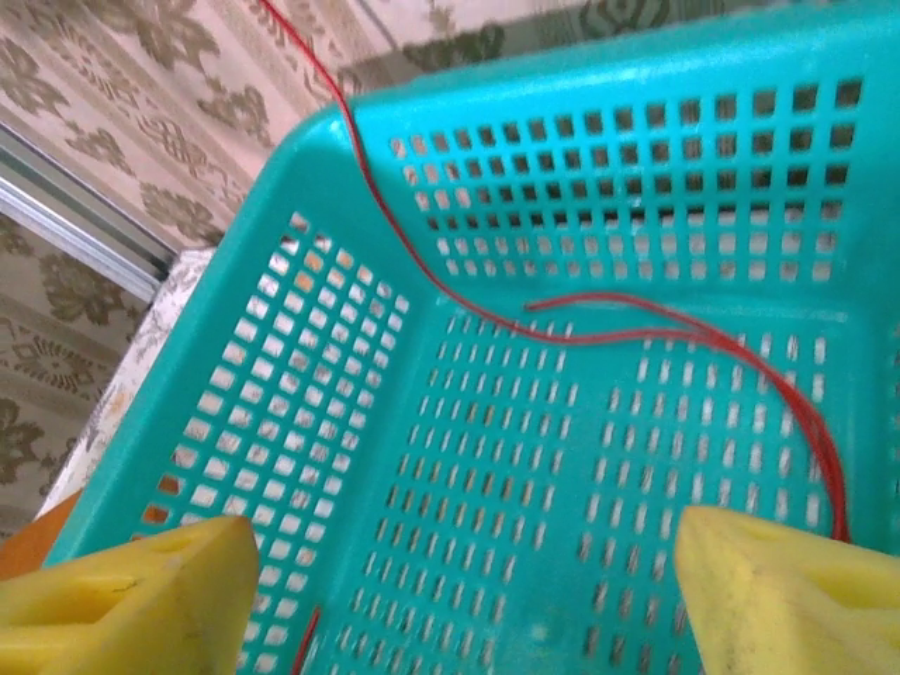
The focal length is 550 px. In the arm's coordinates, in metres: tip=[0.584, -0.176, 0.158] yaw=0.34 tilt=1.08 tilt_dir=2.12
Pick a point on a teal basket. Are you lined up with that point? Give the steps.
Teal basket: pixel (470, 488)
Going straight down, the gripper lands at: (598, 620)
Gap right in the picture ≈ -0.047 m
Gap up in the picture ≈ 0.054 m
Picture right, in the arm's axes = (cos(yaw), sin(yaw)) = (cos(0.34), sin(0.34)) = (0.943, 0.333)
Picture up, in the arm's axes = (-sin(yaw), cos(yaw)) = (-0.333, 0.943)
Move = gap right · picture right + gap up · picture up = -0.047 · (0.943, 0.333) + 0.054 · (-0.333, 0.943) = (-0.062, 0.035) m
Target = tip + move = (0.584, -0.176) + (-0.062, 0.035) = (0.522, -0.141) m
Distance to move = √((-0.062)² + 0.035²) = 0.071 m
Lined up (within 0.02 m)? 0.071 ≥ 0.02, so no
